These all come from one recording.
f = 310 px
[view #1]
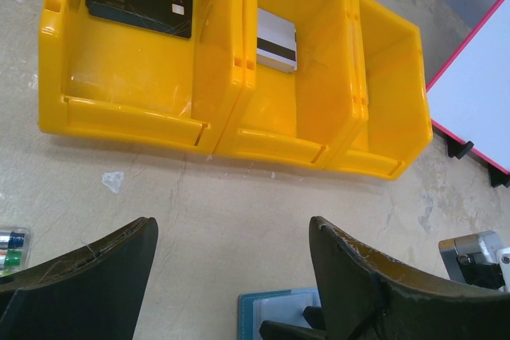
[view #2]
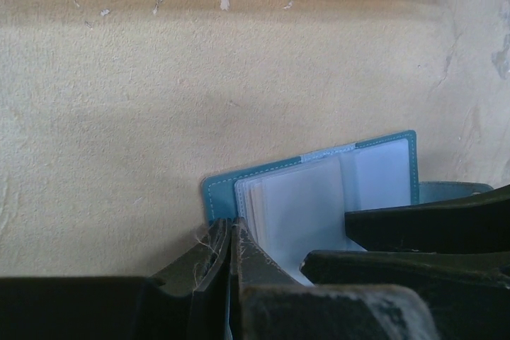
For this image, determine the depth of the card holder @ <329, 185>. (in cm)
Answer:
18.2cm
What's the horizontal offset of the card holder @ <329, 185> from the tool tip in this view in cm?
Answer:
5.6cm right
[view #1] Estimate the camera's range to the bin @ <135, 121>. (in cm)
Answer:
20.9cm
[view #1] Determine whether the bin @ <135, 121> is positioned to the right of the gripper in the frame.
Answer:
No
